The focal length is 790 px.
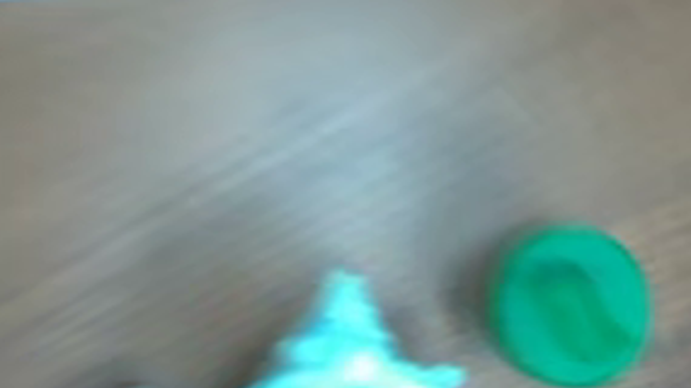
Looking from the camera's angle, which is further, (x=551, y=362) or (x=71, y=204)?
(x=71, y=204)

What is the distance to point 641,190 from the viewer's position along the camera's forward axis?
43.1 centimetres

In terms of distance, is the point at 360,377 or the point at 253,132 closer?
the point at 360,377

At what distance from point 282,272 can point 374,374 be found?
2.94 inches

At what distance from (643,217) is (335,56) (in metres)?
0.188

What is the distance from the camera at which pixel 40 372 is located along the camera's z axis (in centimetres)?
39.8

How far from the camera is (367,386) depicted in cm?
37.2

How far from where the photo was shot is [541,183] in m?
0.427

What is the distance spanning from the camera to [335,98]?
1.388ft

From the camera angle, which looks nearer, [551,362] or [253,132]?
[551,362]

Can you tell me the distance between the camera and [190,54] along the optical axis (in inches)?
16.51

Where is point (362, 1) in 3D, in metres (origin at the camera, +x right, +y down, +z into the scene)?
(0.009, -0.107, 0.430)

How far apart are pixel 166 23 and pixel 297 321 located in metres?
0.173

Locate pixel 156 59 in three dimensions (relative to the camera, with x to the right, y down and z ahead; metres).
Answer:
(-0.101, -0.073, 0.418)

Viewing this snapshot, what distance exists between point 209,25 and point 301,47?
0.169ft

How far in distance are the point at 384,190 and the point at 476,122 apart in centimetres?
6.3

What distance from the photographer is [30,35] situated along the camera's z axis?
1.357ft

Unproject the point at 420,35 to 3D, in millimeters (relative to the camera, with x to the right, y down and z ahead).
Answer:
(42, -88, 430)

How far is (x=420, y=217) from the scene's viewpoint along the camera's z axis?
42.1 cm

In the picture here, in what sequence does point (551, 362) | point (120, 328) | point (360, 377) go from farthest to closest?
1. point (120, 328)
2. point (360, 377)
3. point (551, 362)

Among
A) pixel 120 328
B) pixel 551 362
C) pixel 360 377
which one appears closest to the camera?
pixel 551 362

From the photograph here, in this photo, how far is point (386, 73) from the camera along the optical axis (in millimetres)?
426

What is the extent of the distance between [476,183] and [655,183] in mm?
100
